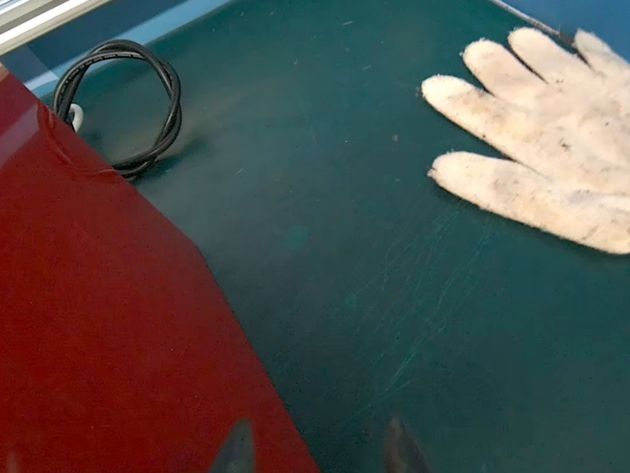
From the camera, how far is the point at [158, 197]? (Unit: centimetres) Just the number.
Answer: 33.1
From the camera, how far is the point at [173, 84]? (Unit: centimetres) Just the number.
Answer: 34.7
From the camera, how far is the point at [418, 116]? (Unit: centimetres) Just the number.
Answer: 31.8
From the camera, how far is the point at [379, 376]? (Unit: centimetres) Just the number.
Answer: 22.2
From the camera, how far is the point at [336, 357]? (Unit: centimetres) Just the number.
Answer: 23.2
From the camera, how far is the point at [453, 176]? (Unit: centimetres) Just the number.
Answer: 27.2
